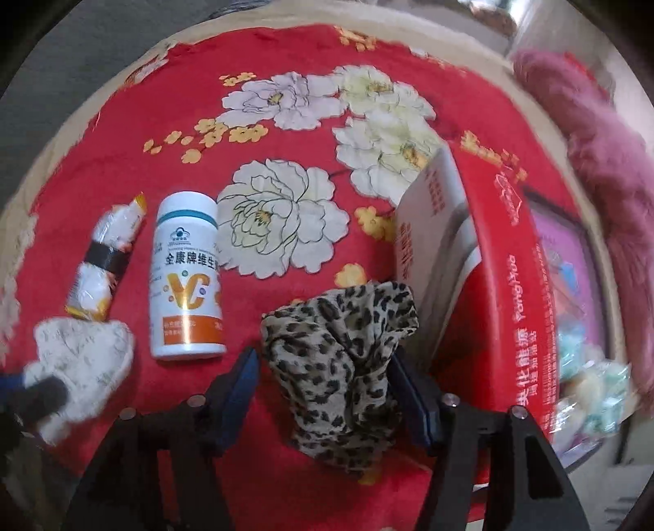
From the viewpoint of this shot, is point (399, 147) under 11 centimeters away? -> no
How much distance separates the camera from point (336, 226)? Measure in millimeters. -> 181 millimeters
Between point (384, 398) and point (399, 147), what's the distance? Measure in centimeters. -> 23.2 centimeters
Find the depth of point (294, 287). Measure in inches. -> 6.5 inches
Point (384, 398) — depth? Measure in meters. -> 0.096 meters
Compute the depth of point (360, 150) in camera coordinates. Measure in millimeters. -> 212 millimeters
